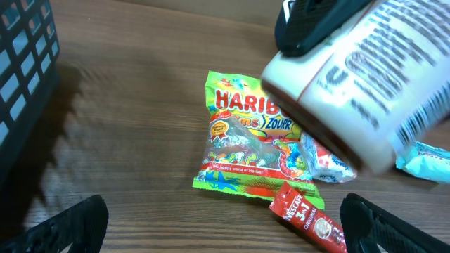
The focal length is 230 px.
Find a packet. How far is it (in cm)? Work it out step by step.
Position in the image: (292, 207)
Opposite edges: (304, 232), (321, 210)
Size in pixels = √((321 - 304)² + (232 - 210)²) = 28 px
True size ≈ 2.8 cm
Depth = focal length × true size / size in pixels = 230 × 2.8 / 28 = 23.0 cm
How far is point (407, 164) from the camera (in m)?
0.298
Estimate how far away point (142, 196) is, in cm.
22.7
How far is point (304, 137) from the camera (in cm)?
30.1
